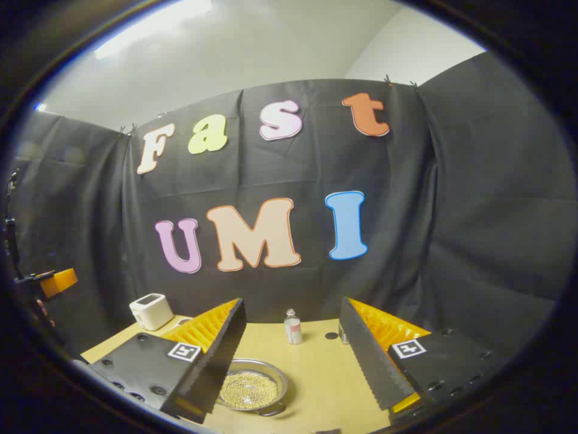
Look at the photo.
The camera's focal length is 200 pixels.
The depth of the small bottle near (292, 327) is 60 cm.
Measured in 3D, the distance from pixel (242, 269) to the white boxy appliance near (152, 311) is 55 cm.
The depth of pixel (418, 245) is 74 cm.
The distance of the small bottle near (292, 327) from pixel (231, 239) is about 48 cm.
The camera sees the white boxy appliance near (152, 311) at a depth of 65 cm.
Looking through the camera, pixel (231, 239) is about 79 cm away.
The distance between the lens and pixel (300, 230) is 78 cm.
The estimated distance from pixel (418, 245) to pixel (300, 230) is 56 cm.
